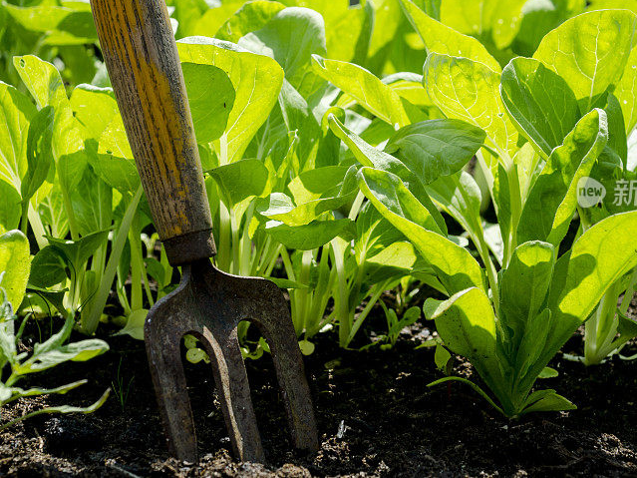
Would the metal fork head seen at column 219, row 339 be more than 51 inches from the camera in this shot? No
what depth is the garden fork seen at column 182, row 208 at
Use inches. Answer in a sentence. That's 20.9 inches.
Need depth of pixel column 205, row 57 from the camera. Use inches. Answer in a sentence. The depth is 21.9 inches.
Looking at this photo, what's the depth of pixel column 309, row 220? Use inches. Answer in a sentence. The depth is 21.3 inches.
